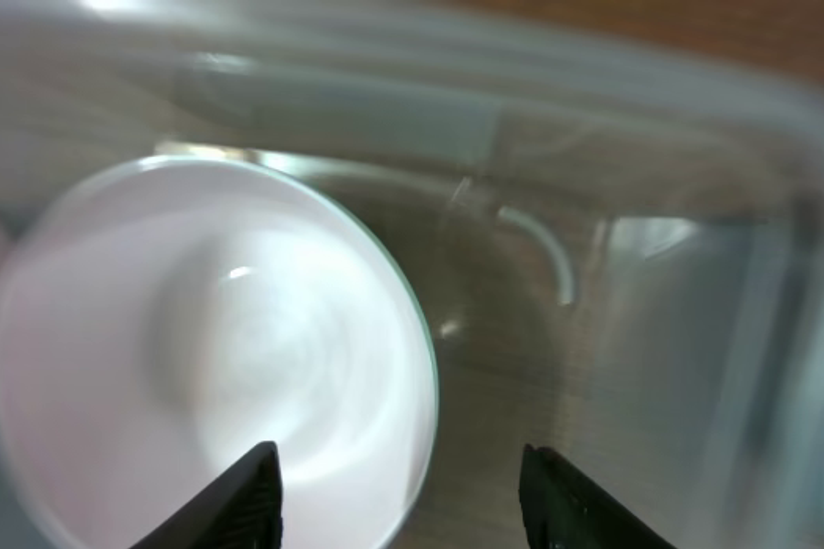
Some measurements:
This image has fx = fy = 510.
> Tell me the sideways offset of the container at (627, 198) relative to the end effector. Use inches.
Right: 3 in
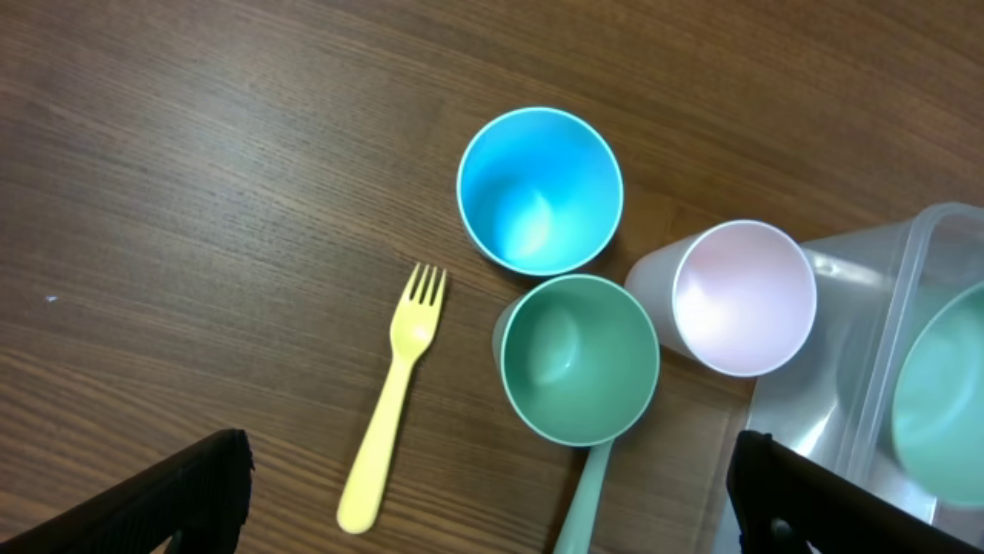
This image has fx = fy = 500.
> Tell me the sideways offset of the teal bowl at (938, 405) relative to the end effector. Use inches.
Right: 11 in
